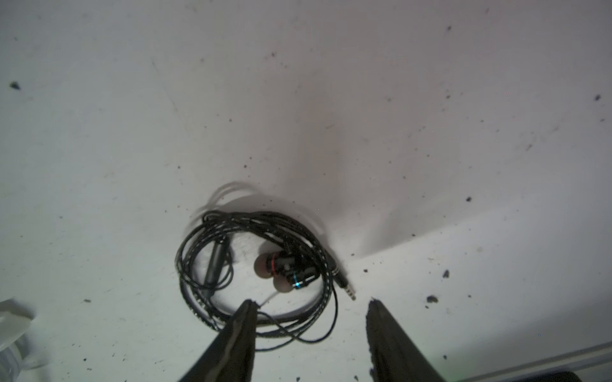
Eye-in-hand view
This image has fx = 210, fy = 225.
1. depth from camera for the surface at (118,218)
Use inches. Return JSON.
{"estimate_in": 4.1}
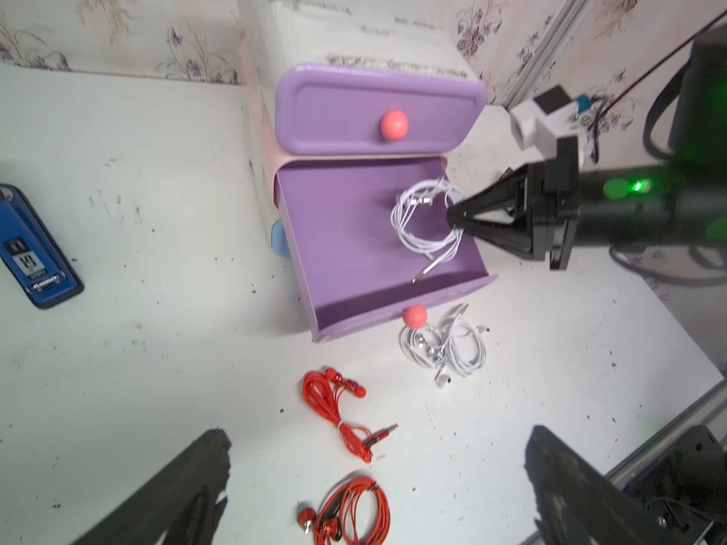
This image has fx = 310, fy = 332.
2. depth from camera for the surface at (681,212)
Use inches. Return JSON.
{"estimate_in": 7.3}
